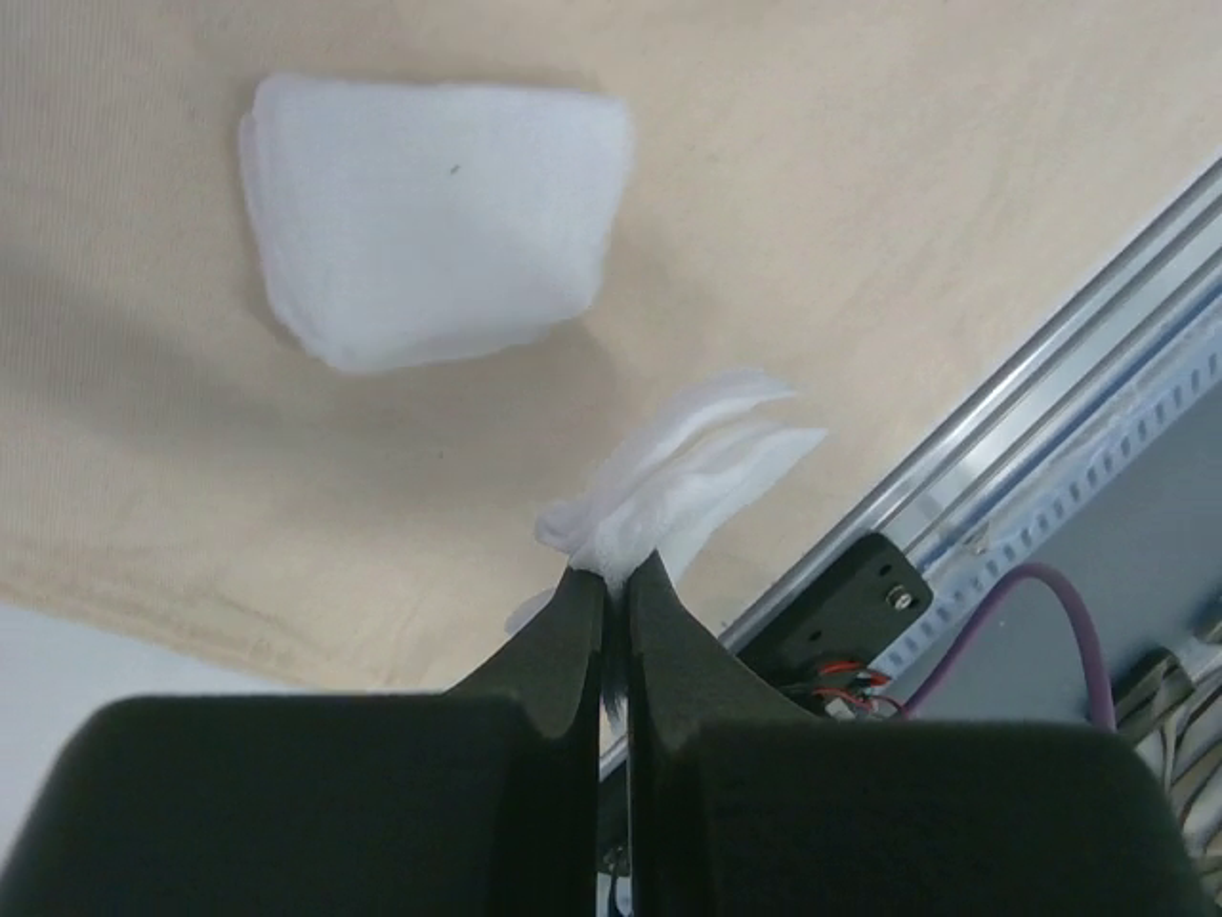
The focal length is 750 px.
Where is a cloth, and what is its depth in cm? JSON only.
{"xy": [430, 220], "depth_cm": 15.8}
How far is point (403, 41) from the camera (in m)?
0.138
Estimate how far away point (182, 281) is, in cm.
14.3
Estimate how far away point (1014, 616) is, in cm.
40.8
